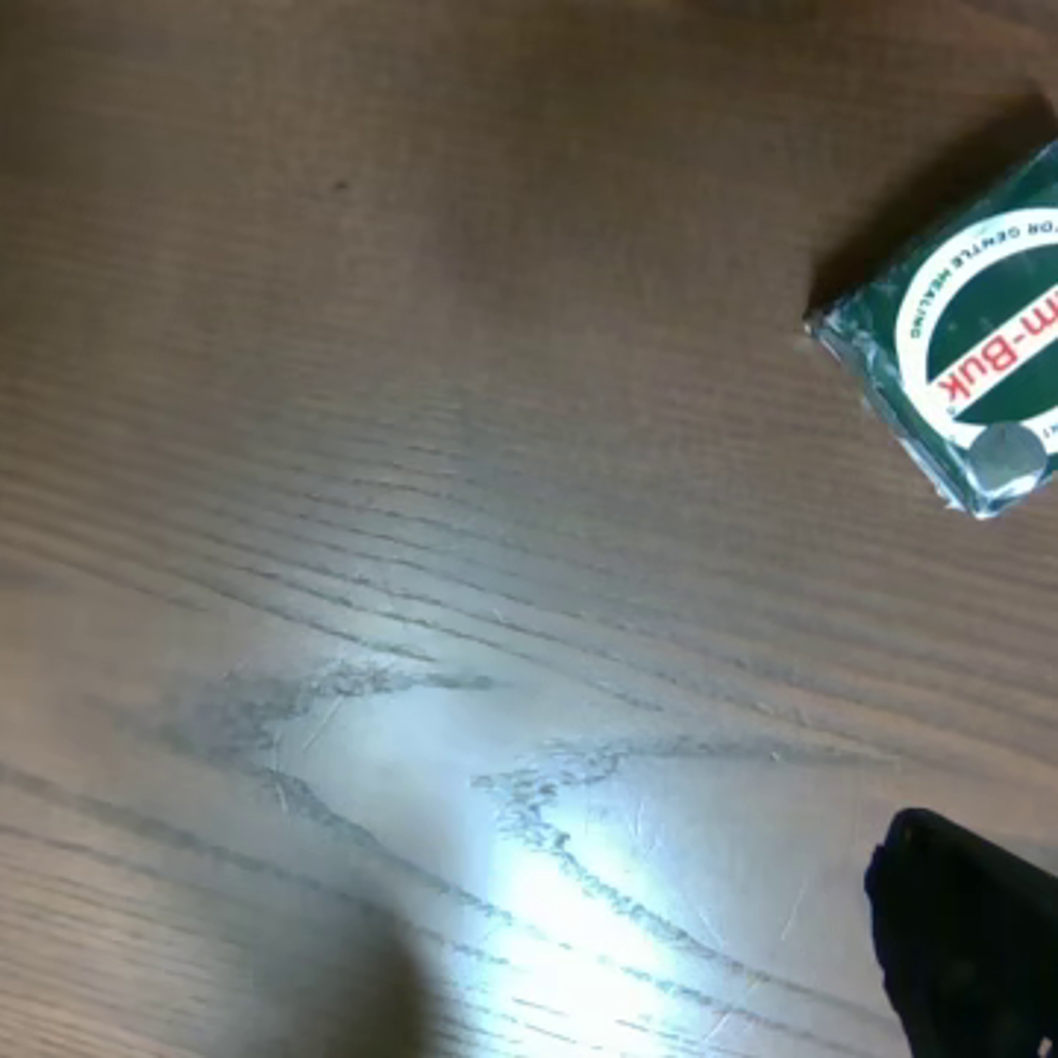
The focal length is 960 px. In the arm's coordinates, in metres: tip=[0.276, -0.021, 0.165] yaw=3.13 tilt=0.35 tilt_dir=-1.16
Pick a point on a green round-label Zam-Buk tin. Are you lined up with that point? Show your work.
Green round-label Zam-Buk tin: at (1030, 327)
Where the gripper would land: (489, 562)
Offset right in the image: about 0.122 m
Offset up in the image: about 0.064 m
Image right, in the arm's axes = (cos(yaw), sin(yaw)) = (cos(3.13), sin(3.13)) = (-1.000, 0.012)
Image up, in the arm's axes = (-sin(yaw), cos(yaw)) = (-0.012, -1.000)
Move = offset right * image right + offset up * image up = 0.122 * (-1.000, 0.012) + 0.064 * (-0.012, -1.000) = (-0.123, -0.063) m
New position = tip + move = (0.276, -0.021) + (-0.123, -0.063) = (0.153, -0.084) m
Length of the move = sqrt((-0.123)^2 + (-0.063)^2) = 0.138 m
Lined up (within 0.02 m)? 0.138 >= 0.02, so no
